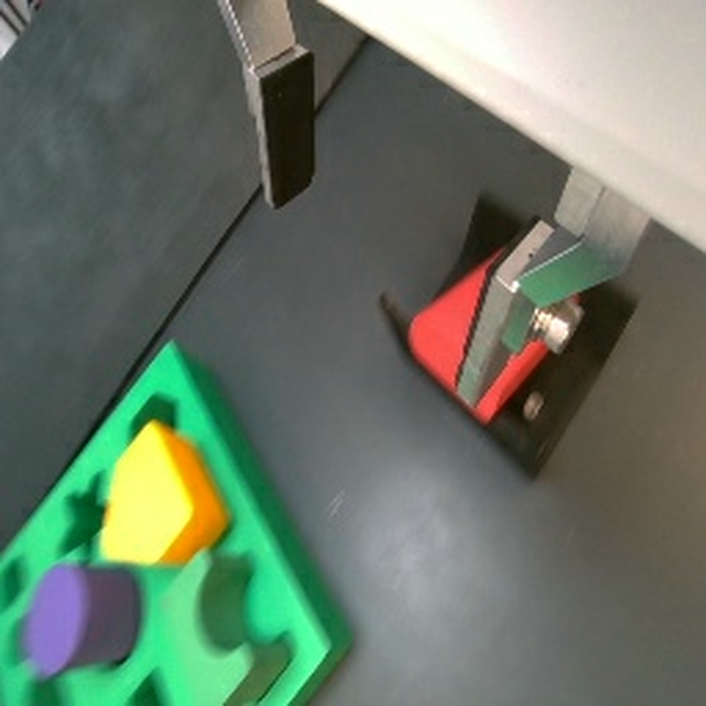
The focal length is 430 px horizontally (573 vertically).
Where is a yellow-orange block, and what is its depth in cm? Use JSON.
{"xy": [166, 506], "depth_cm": 26.3}
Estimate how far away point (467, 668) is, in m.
0.275
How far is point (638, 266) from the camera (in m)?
0.306
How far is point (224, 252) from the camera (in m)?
0.441
